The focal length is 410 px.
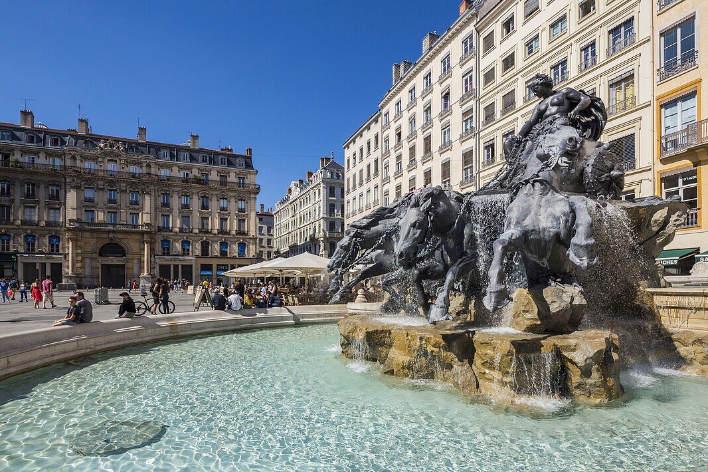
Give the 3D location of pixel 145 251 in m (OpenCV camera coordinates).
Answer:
(-29.66, 2.22, 58.59)

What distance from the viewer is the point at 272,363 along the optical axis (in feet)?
27.7

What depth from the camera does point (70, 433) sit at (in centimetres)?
495

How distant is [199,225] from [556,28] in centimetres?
5275

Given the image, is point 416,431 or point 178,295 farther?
point 178,295

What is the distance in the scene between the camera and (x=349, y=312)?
1426 cm

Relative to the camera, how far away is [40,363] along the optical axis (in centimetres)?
798

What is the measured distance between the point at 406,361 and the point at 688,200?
810 inches

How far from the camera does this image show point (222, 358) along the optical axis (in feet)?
29.4

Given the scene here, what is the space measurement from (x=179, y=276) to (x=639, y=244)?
61187 mm

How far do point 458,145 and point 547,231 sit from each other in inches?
1244

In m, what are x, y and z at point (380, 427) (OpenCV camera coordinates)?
(0.32, 2.36, 5.07)

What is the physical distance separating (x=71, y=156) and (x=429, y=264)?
6350 cm

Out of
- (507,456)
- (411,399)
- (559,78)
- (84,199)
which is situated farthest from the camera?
(84,199)

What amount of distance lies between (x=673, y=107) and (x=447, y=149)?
1860cm

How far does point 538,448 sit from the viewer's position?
4432 millimetres

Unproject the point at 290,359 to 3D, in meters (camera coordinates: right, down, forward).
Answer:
(-1.35, 2.63, 8.73)

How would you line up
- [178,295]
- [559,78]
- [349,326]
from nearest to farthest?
[349,326]
[559,78]
[178,295]

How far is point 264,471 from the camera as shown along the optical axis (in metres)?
4.14

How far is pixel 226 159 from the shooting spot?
66.5 m

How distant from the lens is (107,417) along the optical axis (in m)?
5.51

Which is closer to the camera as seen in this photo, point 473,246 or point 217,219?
point 473,246

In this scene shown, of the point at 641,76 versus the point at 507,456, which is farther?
the point at 641,76
